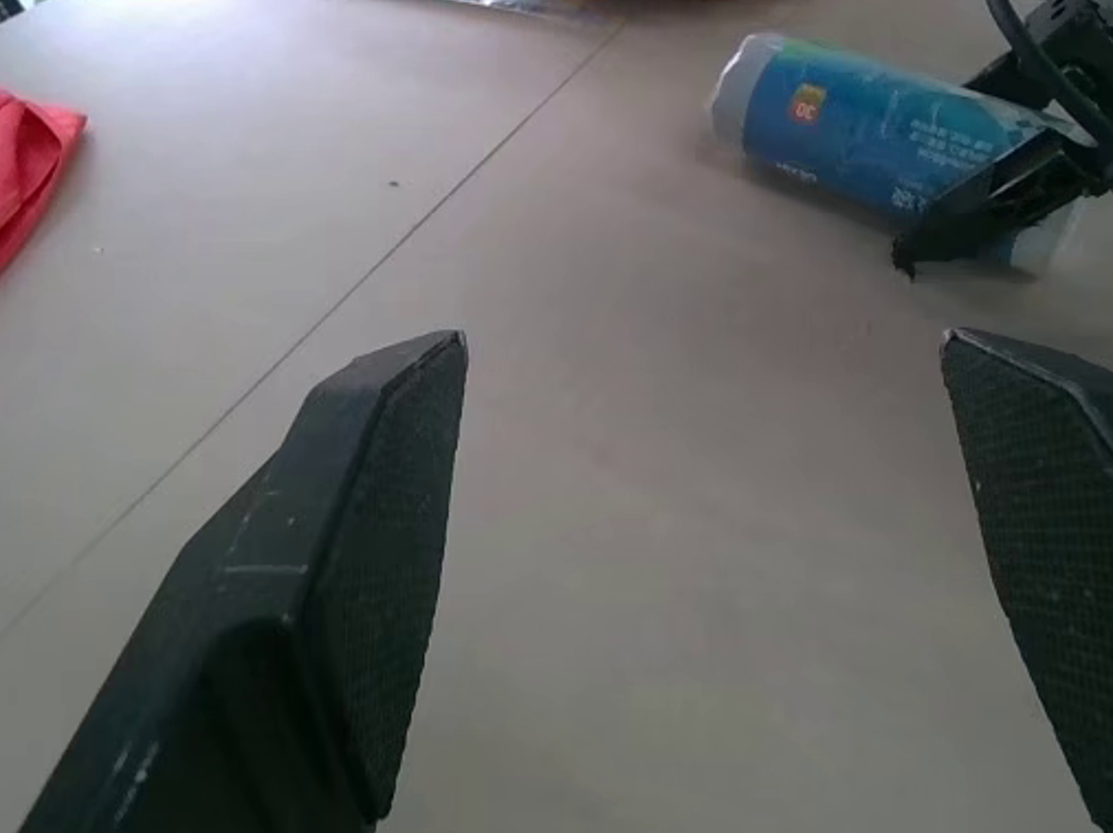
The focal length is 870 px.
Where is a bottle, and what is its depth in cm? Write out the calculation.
Location: (885, 137)
Endpoints: (862, 202), (903, 72)
Apparent size = √((903 − 862)² + (202 − 72)²) = 136 px
Actual size ≈ 5.0 cm
Distance = focal length × actual size ÷ apparent size = 870 × 5.0 ÷ 136 = 32.0 cm
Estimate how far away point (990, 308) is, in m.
0.31
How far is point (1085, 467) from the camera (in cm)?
7.1
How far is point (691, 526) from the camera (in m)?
0.26
